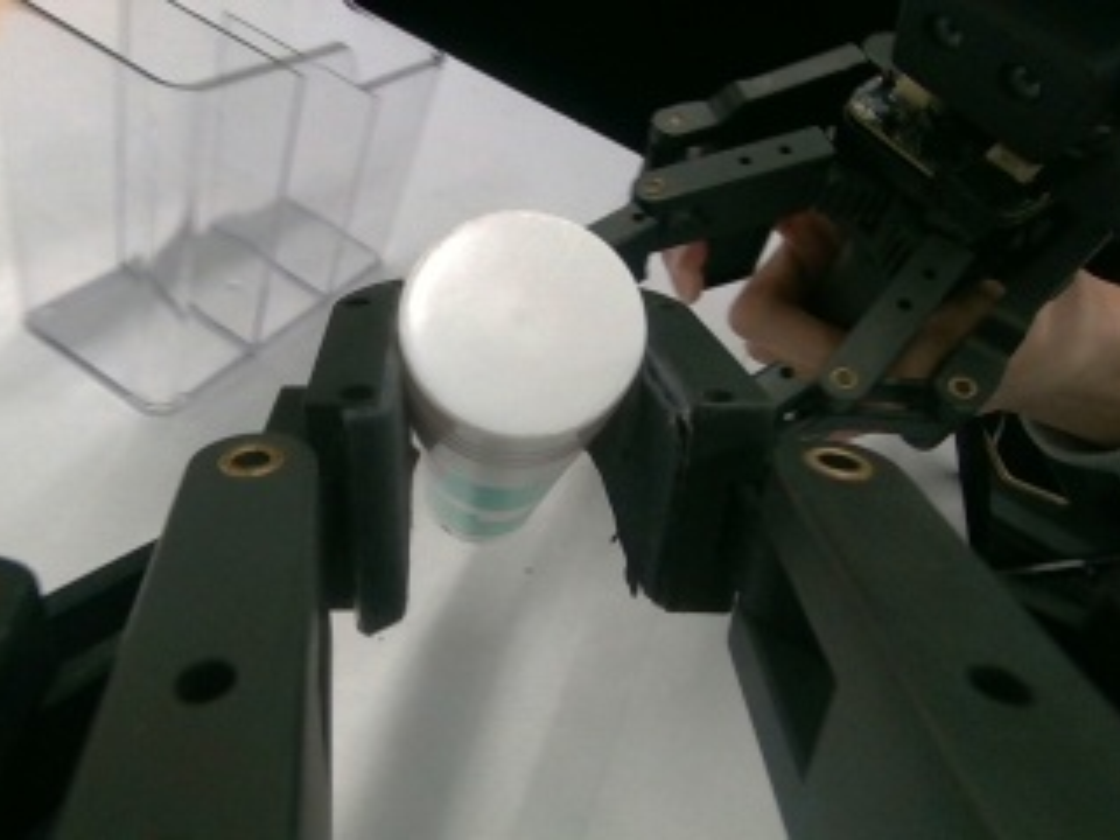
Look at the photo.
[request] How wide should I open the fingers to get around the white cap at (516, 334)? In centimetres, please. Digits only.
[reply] 3.0
